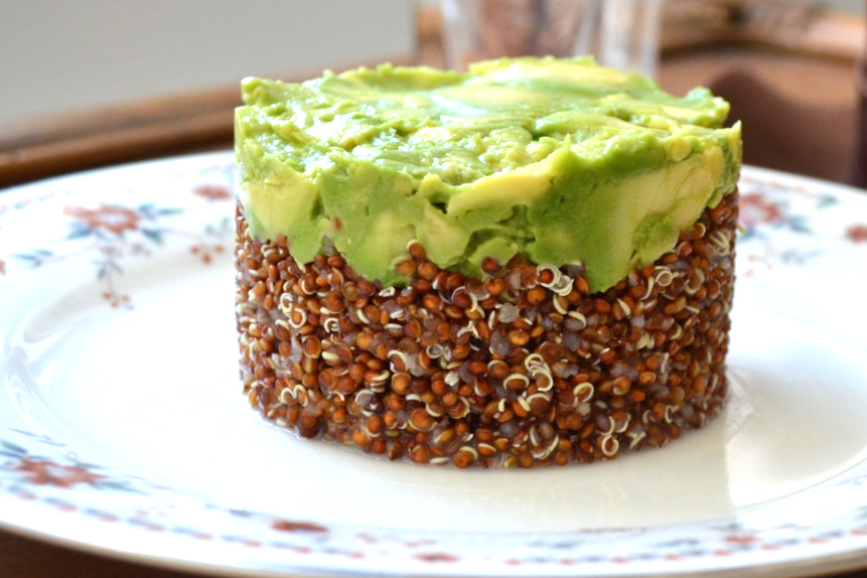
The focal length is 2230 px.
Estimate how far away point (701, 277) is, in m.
0.373
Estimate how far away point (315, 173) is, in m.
0.356
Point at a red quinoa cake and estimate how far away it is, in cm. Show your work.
Pixel: (484, 259)
Edge pixels: (239, 251), (730, 267)
Size in the image = √((730 - 239)² + (267 - 251)²) = 491 px
Real size ≈ 8.0 cm
Depth = focal length × real size / size in the image = 2230 × 8.0 / 491 = 36.3 cm
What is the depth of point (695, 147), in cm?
36.2
